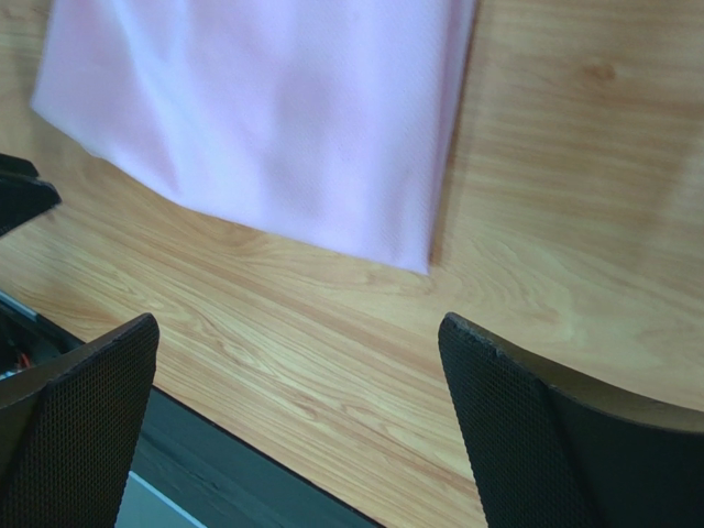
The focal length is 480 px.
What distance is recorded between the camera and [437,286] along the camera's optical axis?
0.706ft

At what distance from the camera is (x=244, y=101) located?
20.4 cm

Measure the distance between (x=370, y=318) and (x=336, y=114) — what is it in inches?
3.93

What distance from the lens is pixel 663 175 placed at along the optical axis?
6.40 inches

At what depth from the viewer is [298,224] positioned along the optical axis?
0.710ft

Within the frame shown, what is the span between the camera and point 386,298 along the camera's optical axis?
0.230 meters

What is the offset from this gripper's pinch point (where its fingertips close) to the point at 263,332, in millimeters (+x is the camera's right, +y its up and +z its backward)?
(-37, -24, -131)

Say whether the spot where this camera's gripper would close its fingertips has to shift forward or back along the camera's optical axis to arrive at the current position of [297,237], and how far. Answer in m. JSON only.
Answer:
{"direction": "forward", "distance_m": 0.072}

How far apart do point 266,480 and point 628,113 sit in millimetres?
301

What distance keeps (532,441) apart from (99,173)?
306mm

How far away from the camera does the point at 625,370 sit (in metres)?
0.191

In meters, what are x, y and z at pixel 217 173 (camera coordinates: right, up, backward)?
(-0.064, 0.043, -0.218)

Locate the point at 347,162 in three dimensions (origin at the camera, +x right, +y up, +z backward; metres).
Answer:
(-0.002, 0.042, -0.197)

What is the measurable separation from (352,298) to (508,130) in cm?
10.7

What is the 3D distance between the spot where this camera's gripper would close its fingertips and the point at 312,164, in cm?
8.1

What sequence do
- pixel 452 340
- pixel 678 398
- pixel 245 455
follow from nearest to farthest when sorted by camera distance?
pixel 452 340
pixel 678 398
pixel 245 455

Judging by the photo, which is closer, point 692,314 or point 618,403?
point 618,403

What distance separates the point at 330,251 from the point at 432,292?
5.4 cm

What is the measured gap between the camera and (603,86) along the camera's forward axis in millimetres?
161

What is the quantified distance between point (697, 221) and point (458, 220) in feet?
0.252

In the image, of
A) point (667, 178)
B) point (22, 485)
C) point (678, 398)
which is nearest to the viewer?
point (22, 485)

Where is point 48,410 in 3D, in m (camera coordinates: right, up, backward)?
(-0.055, -0.027, -0.080)

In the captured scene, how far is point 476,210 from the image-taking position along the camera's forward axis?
0.194 m

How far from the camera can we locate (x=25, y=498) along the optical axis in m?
0.073

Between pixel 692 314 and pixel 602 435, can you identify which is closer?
pixel 602 435

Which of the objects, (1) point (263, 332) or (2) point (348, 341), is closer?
(2) point (348, 341)

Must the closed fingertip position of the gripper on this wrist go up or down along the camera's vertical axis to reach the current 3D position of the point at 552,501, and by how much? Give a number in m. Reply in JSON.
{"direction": "down", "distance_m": 0.025}
